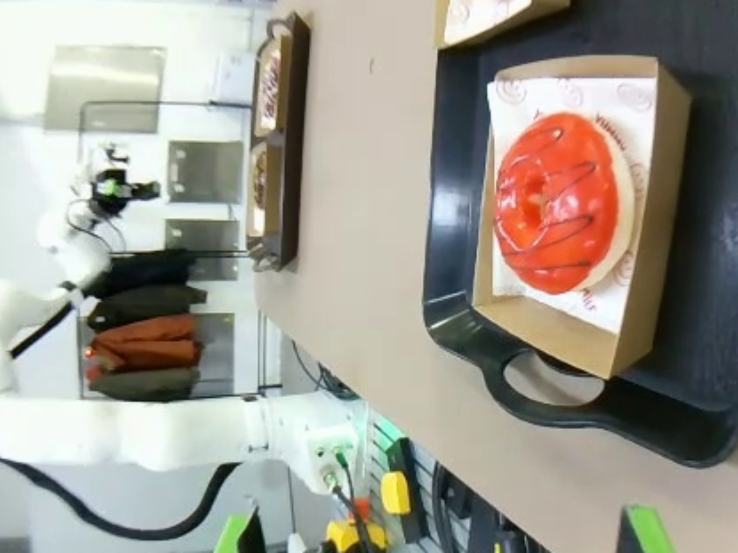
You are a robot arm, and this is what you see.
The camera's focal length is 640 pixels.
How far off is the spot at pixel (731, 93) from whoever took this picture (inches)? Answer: roughly 9.7 in
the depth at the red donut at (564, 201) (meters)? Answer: roughly 0.298 m
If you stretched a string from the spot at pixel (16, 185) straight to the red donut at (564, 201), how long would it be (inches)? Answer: roughly 182.3 in
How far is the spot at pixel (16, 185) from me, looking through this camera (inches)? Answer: roughly 160.8 in
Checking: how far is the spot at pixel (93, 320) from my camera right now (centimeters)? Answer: roughly 415.6 cm
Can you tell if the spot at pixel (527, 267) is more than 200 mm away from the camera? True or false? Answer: true
